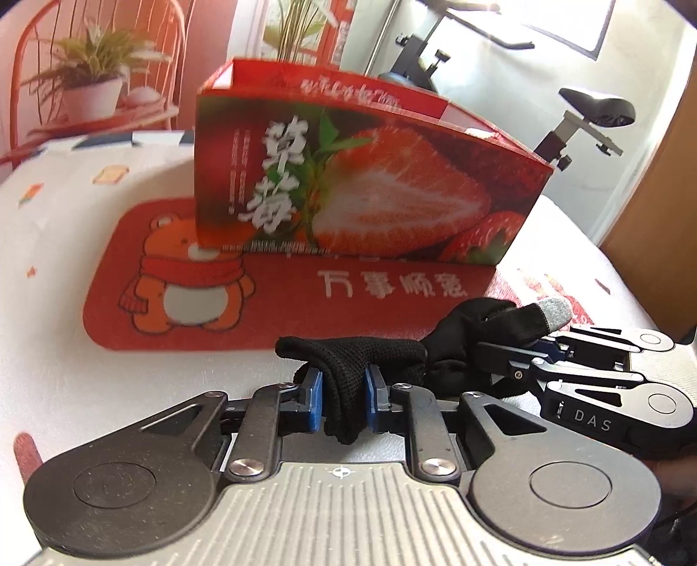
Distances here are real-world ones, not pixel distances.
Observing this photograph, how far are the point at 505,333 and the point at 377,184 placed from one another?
0.14 m

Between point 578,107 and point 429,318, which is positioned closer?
point 429,318

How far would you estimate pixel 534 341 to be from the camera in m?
0.18

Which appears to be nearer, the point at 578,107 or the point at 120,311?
the point at 120,311

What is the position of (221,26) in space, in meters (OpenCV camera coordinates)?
(-0.285, -0.630, 0.532)

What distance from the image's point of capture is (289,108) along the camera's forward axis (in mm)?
178

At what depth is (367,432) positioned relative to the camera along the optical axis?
172 mm

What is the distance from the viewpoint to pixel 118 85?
46.8 centimetres

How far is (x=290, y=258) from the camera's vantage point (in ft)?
0.86

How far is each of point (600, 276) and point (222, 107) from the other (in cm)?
56.5

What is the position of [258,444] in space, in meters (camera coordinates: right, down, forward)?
(-0.020, 0.035, 0.068)

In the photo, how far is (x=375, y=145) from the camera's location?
208 mm

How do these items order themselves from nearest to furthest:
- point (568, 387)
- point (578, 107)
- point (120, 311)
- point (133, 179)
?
point (568, 387)
point (120, 311)
point (133, 179)
point (578, 107)

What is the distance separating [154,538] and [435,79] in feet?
5.04

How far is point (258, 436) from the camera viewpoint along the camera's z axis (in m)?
0.07

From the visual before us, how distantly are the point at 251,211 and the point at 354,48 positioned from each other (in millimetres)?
1382

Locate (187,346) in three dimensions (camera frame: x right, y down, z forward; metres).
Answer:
(-0.096, 0.032, 0.183)

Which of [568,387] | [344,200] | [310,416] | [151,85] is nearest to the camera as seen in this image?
[310,416]

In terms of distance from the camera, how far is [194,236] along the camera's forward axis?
254mm

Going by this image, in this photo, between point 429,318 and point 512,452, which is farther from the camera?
point 429,318

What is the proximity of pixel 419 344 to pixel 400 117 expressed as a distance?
14.8 cm

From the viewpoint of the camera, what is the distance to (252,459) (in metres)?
0.06

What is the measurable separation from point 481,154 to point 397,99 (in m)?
0.22
